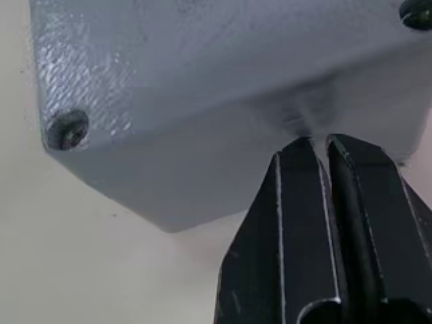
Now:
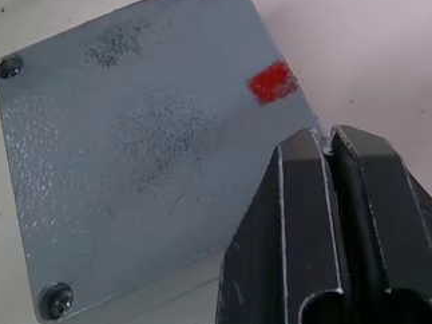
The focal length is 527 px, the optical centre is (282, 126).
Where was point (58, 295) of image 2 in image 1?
moved
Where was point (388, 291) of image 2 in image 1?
on the gripper
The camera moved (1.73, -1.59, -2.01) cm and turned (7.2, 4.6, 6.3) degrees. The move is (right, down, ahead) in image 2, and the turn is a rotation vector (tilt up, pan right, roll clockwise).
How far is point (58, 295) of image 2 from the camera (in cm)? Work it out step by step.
In image 1: it moved, so can't triangulate
Depth ~ 11.0 cm
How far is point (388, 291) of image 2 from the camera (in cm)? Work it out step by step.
In image 1: it moves with the camera, so can't triangulate
Depth ~ 6.0 cm
